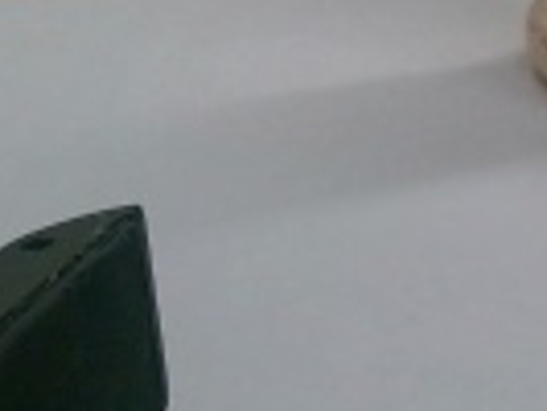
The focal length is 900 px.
Operator: I'd like the distance from the camera to pixel column 470, row 260. In cm, please. Number only.
Robot: 26.2
Operator: How far does pixel column 236, row 145 lie from the point of view of this shot? In cm, please. Number only.
Robot: 31.7
Operator: Which is the far one, pixel column 113, row 100 or pixel column 248, row 248?
Robot: pixel column 113, row 100
Operator: From the camera, how far is pixel column 532, row 39? In cm, please. Number only.
Robot: 35.2
Operator: What's the depth of pixel column 117, row 104 in this frame? In cm, please. Number only.
Robot: 34.0
Operator: depth from camera for pixel column 310, row 88
In cm, please. Number only.
Robot: 35.3
